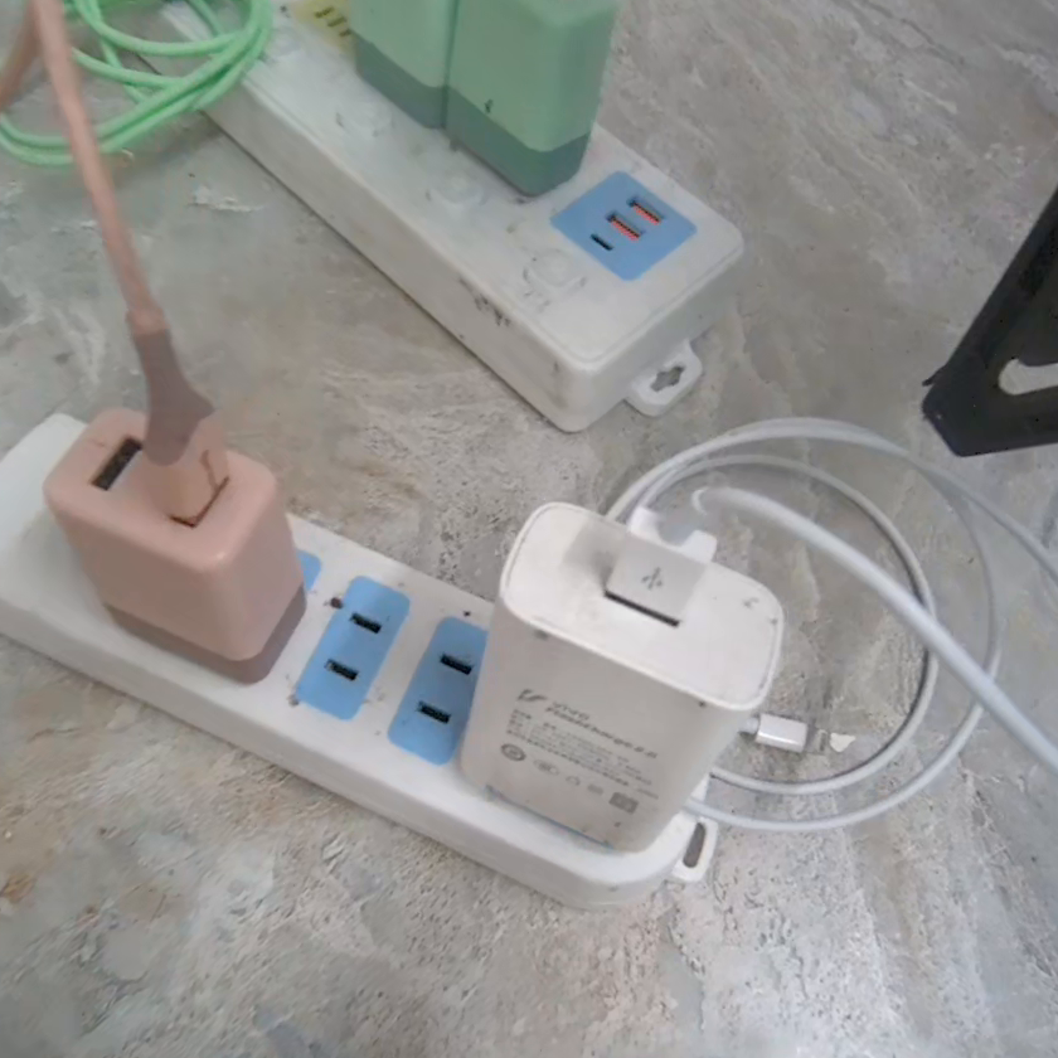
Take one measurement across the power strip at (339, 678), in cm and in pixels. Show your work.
Real span ≈ 5.3 cm
Endpoints: (295, 772), (395, 562)
Span in pixels = √((395 - 295)² + (772 - 562)²) = 233 px
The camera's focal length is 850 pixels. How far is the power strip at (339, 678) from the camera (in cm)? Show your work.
Depth = focal length × real span / span in pixels = 850 × 5.3 / 233 = 19.3 cm
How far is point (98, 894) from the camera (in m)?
0.197
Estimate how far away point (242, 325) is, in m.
0.268
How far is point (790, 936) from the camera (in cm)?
20.6
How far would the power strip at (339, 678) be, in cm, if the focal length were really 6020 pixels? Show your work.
Depth = focal length × real span / span in pixels = 6020 × 5.3 / 233 = 136.9 cm
